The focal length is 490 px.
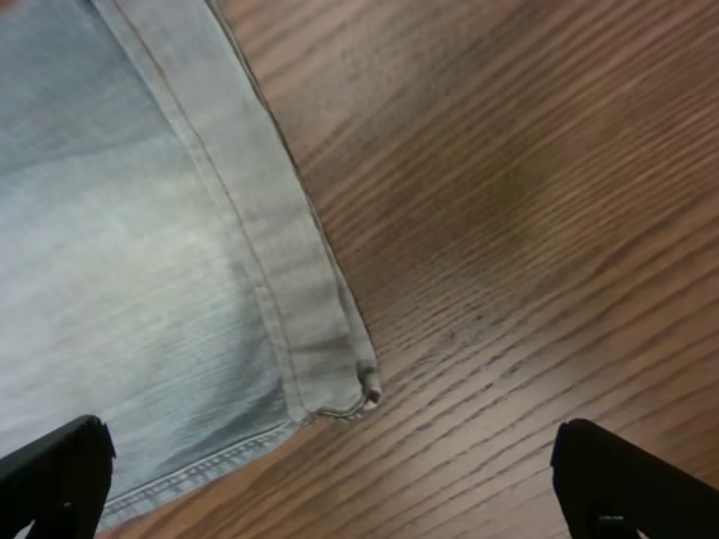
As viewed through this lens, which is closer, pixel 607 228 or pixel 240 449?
pixel 607 228

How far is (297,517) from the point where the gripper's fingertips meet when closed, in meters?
0.16

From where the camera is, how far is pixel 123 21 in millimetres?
170

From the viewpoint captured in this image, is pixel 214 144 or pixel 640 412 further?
pixel 640 412

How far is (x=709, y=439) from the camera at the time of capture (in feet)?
0.69

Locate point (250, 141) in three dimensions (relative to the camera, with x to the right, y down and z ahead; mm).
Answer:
(-41, -48, 180)

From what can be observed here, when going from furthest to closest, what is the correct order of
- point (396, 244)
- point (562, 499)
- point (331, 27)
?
point (396, 244), point (331, 27), point (562, 499)

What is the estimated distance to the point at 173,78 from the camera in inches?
6.90

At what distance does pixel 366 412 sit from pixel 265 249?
8.4 centimetres

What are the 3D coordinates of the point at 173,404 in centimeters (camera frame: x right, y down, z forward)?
(-8.3, 6.0, 21.1)

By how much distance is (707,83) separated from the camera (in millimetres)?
172

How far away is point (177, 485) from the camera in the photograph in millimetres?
216

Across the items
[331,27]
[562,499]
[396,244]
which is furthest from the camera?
[396,244]

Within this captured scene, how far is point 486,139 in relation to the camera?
17.9cm

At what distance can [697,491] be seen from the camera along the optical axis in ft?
0.22

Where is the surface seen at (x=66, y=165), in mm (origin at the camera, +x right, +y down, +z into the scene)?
(-116, -41, 185)

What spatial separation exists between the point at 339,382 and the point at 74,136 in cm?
14.0

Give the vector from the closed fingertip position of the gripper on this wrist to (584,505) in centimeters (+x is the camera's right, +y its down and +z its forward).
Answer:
(4.5, 0.7, -0.8)

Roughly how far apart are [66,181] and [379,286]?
0.13 m

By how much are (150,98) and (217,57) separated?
0.100 feet

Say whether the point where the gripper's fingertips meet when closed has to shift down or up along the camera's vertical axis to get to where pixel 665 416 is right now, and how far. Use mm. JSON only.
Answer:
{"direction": "down", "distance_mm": 27}

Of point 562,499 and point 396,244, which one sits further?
point 396,244

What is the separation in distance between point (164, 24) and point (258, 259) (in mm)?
92

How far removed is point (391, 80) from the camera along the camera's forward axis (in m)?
0.17

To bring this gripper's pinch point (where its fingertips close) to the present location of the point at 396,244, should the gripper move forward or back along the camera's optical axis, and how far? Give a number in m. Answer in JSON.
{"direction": "forward", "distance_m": 0.096}

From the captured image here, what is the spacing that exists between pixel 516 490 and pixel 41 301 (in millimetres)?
224

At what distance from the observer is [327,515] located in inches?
8.92
